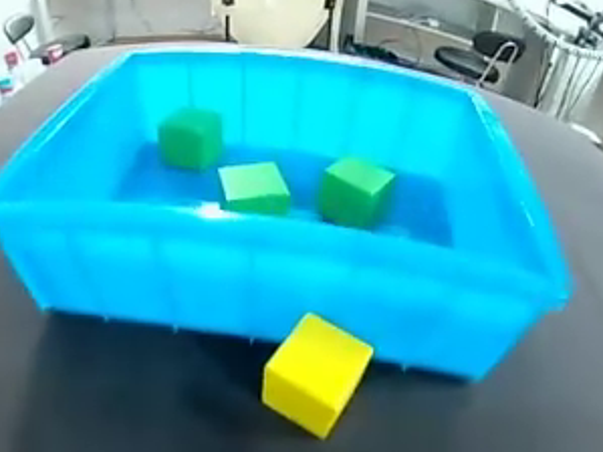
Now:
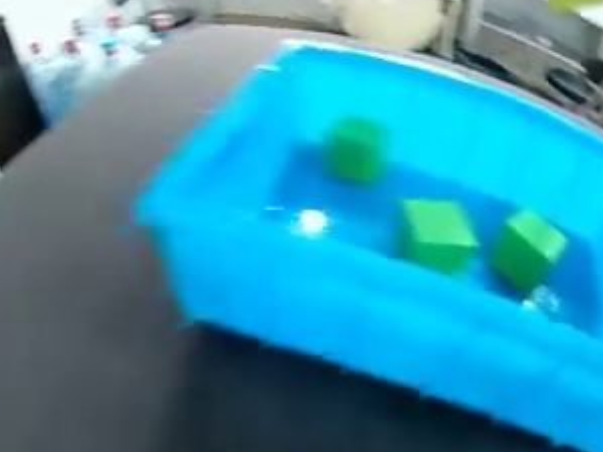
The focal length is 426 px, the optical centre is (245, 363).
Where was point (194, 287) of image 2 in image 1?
[32, 276]
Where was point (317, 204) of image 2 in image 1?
[160, 193]
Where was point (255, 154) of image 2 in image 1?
[88, 155]
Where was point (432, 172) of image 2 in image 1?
[270, 146]
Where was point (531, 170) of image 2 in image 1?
[365, 124]
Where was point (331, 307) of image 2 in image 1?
[138, 266]
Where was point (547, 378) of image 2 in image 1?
[357, 290]
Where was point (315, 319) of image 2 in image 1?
[132, 282]
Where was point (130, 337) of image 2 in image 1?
out of view
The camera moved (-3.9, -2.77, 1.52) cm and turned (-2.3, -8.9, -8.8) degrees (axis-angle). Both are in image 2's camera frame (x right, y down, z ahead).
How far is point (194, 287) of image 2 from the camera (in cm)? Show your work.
Match in image 1: (32, 276)
Lens distortion: too large to triangulate
Estimated depth ~ 16.7 cm
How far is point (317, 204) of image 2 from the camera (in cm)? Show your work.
Match in image 1: (160, 193)
Lens distortion: too large to triangulate
Estimated depth ~ 22.0 cm
